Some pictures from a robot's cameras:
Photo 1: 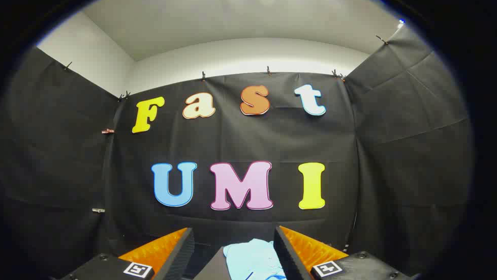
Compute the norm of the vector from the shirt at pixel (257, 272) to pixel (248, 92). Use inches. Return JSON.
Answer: {"value_in": 44.8}
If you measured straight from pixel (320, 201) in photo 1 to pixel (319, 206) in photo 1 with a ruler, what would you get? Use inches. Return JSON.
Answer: {"value_in": 1.3}
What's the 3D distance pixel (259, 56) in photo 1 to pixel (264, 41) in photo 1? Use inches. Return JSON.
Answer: {"value_in": 15.2}
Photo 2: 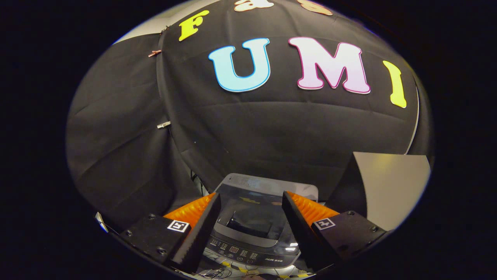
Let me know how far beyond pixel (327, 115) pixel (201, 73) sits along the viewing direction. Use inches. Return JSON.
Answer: {"value_in": 3.5}
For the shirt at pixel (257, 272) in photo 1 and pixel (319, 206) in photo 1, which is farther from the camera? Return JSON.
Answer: {"value": "pixel (319, 206) in photo 1"}
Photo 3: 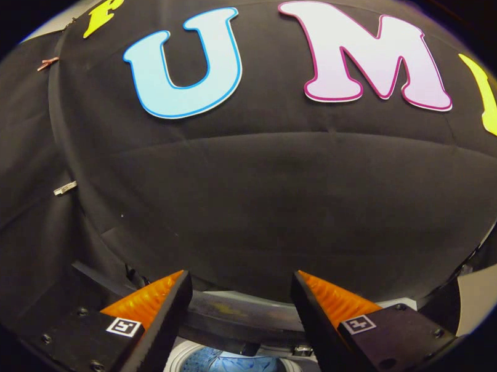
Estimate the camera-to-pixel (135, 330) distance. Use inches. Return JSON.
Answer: {"value_in": 2.1}
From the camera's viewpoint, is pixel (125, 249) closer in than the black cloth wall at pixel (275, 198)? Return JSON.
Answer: {"value": false}
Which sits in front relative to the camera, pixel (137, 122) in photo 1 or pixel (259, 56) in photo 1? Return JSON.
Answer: {"value": "pixel (137, 122) in photo 1"}
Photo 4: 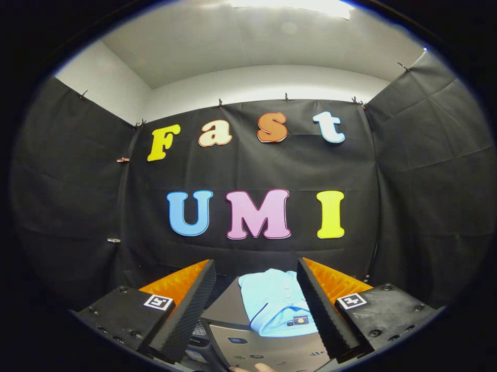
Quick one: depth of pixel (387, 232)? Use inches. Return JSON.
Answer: {"value_in": 27.2}
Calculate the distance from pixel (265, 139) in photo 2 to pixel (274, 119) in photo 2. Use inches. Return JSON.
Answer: {"value_in": 5.4}
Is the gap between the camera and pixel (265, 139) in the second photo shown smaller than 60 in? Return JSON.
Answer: {"value": true}
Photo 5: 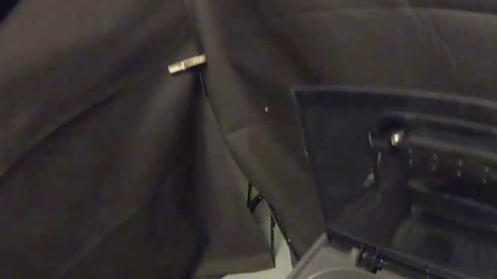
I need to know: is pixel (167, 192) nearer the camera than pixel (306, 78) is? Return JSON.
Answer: {"value": false}
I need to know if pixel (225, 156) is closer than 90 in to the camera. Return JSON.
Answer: {"value": true}
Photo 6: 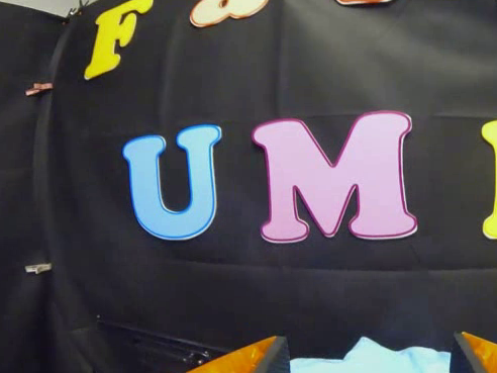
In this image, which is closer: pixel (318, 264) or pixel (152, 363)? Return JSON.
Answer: {"value": "pixel (152, 363)"}
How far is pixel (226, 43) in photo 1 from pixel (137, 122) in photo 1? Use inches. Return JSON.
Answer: {"value_in": 53.5}
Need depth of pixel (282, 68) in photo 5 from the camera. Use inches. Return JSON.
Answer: {"value_in": 28.7}
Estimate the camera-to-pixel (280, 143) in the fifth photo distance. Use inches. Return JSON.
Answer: {"value_in": 35.3}
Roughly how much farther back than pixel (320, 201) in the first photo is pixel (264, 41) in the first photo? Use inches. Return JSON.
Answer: {"value_in": 29.2}
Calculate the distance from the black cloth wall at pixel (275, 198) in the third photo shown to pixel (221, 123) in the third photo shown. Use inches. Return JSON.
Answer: {"value_in": 9.0}
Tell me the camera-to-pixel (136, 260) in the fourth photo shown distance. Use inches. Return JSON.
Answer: {"value_in": 37.4}
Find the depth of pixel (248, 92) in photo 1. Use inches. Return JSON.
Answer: {"value_in": 44.7}
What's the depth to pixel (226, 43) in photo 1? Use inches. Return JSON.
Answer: {"value_in": 62.5}
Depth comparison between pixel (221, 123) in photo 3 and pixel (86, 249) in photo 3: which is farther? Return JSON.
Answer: {"value": "pixel (86, 249) in photo 3"}
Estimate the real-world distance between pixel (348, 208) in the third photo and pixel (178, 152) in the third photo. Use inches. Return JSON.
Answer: {"value_in": 17.2}
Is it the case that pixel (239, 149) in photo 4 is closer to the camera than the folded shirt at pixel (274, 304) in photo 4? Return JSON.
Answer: {"value": false}
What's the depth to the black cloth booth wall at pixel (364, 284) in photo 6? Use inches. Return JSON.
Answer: {"value_in": 25.9}
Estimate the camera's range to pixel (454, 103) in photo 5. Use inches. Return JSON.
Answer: {"value_in": 6.5}
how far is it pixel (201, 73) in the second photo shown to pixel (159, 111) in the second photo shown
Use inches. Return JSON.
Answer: {"value_in": 17.9}
